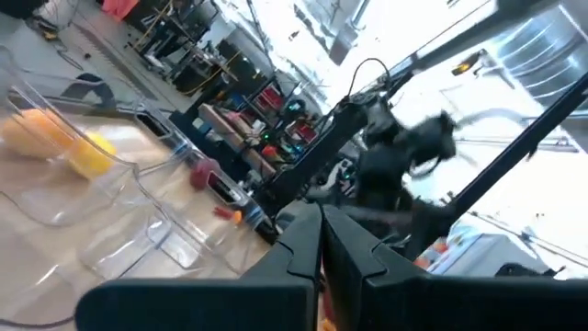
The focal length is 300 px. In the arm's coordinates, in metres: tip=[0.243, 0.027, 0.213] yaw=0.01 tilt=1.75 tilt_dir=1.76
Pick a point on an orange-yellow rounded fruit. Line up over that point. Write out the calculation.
Orange-yellow rounded fruit: pixel (38, 136)
Spot straight below the gripper: below the picture
Error right in the picture ~ -0.242 m
Error up in the picture ~ 0.229 m
Picture right, in the arm's axes = (cos(yaw), sin(yaw)) = (cos(0.01), sin(0.01)) = (1.000, 0.010)
Picture up, in the arm's axes = (-sin(yaw), cos(yaw)) = (-0.010, 1.000)
Move = error right * picture right + error up * picture up = -0.242 * (1.000, 0.010) + 0.229 * (-0.010, 1.000) = (-0.244, 0.227) m
Target = tip + move = (0.243, 0.027) + (-0.244, 0.227) = (-0.001, 0.254) m
Distance to move = sqrt((-0.244)**2 + 0.227**2) = 0.333 m
Already lined up (within 0.02 m)? 0.333 >= 0.02, so no
